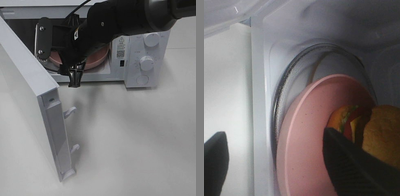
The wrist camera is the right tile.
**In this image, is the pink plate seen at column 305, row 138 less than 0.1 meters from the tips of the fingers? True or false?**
False

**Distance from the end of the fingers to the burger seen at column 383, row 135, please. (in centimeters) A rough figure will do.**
15 centimeters

